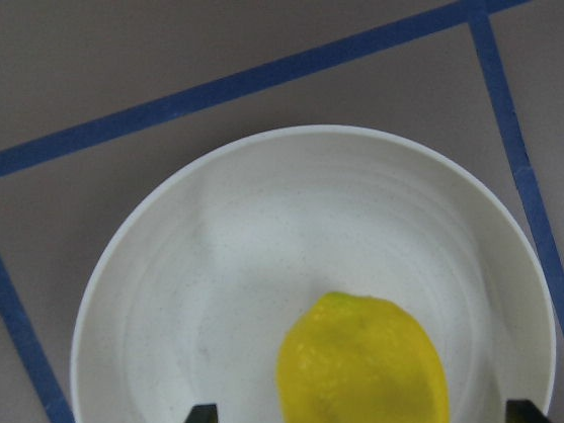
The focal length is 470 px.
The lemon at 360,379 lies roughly 0.011 m from the fingertips.
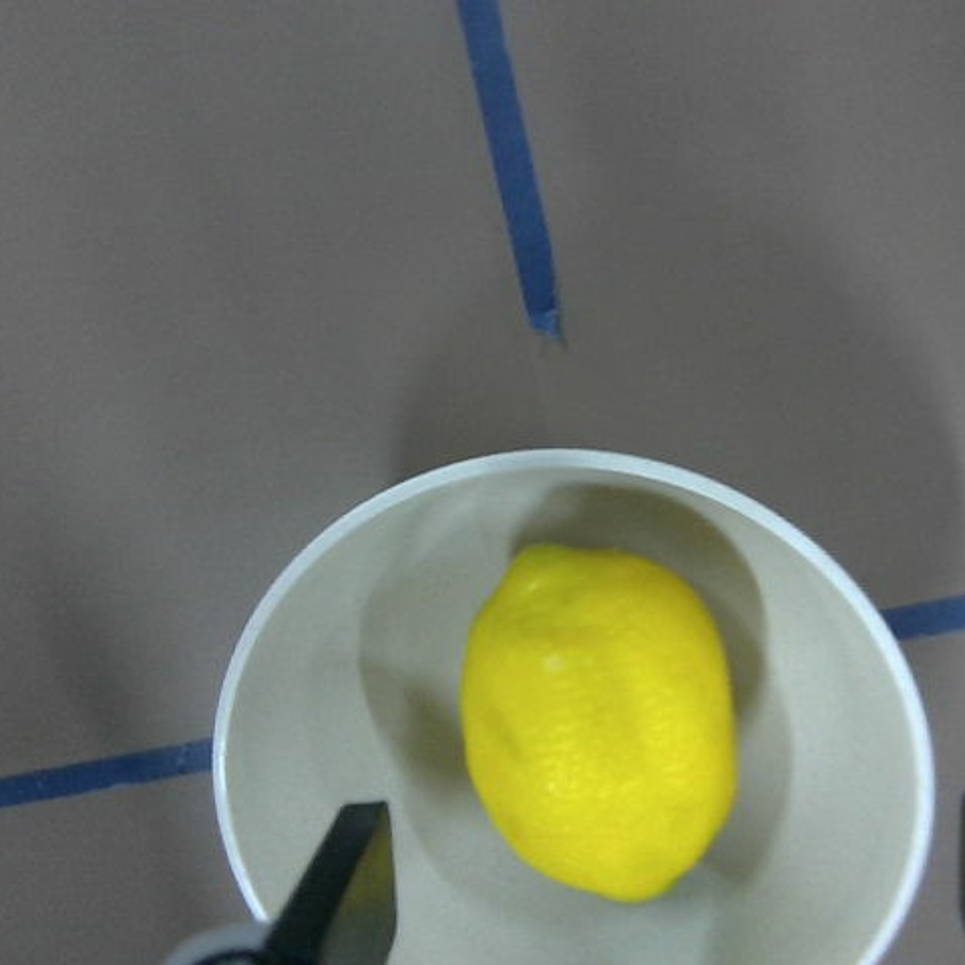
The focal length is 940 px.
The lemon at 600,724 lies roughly 0.041 m from the fingertips.
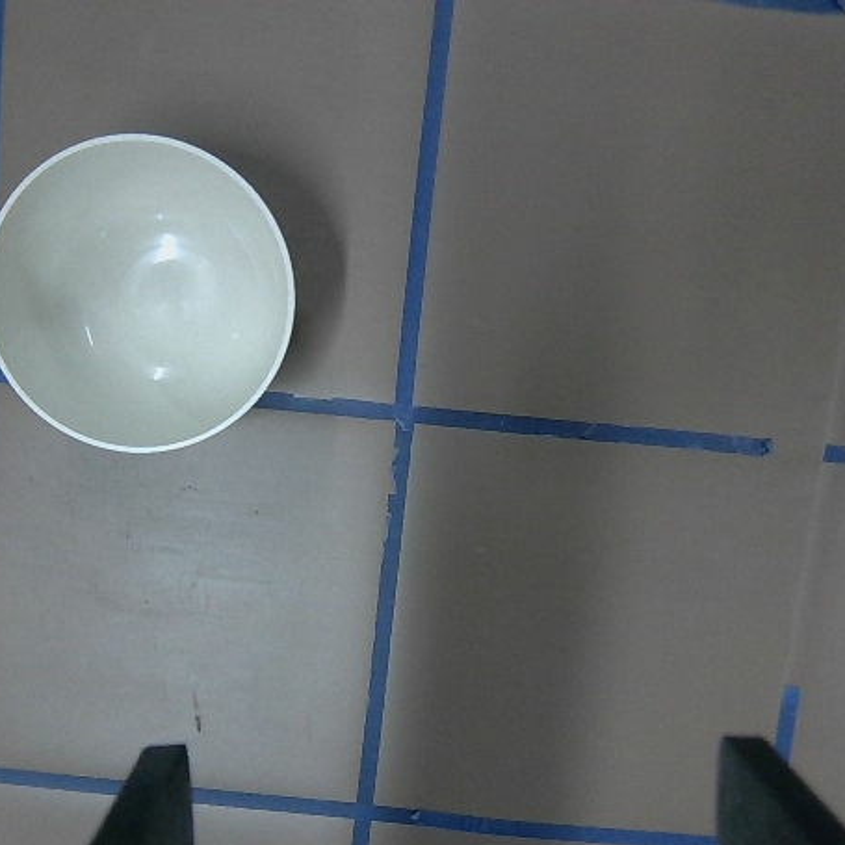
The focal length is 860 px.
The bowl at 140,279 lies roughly 0.376 m from the fingertips.
